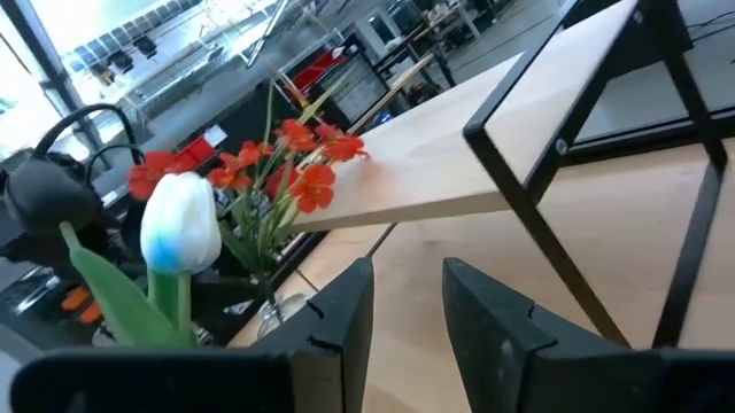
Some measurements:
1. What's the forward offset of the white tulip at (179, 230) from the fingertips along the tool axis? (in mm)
50 mm.
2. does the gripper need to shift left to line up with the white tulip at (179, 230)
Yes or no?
Yes.
